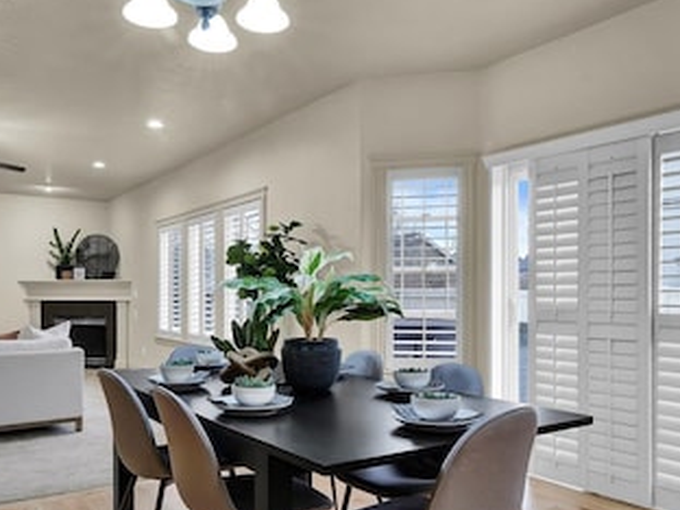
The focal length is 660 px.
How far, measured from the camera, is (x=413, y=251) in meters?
4.45

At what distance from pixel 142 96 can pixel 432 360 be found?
287cm

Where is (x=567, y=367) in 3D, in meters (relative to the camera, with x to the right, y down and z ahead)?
(1.29, 0.64, 3.79)

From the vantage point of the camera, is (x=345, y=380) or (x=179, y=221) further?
(x=179, y=221)

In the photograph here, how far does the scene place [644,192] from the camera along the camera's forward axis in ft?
11.3

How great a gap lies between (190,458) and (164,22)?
141cm

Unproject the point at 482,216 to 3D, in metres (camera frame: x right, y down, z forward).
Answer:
(0.92, -0.24, 4.32)

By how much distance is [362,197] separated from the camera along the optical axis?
4525mm

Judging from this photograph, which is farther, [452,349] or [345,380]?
[452,349]

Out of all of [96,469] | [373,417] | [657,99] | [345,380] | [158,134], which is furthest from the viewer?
[158,134]

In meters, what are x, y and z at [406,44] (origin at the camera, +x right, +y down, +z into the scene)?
(0.39, -1.25, 3.98)

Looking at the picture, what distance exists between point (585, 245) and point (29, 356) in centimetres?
401

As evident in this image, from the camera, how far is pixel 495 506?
1699 millimetres

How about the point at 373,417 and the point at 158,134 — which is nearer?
the point at 373,417

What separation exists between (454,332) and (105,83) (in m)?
2.96

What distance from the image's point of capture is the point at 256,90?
480 cm

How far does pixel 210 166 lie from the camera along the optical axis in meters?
6.78

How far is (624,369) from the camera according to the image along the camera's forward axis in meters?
3.51

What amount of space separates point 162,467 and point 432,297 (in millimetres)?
2490

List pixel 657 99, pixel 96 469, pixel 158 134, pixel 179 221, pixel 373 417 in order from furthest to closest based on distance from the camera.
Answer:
pixel 179 221, pixel 158 134, pixel 96 469, pixel 657 99, pixel 373 417

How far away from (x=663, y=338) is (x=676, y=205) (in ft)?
2.19

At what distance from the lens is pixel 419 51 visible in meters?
4.08

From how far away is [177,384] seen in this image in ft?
8.20
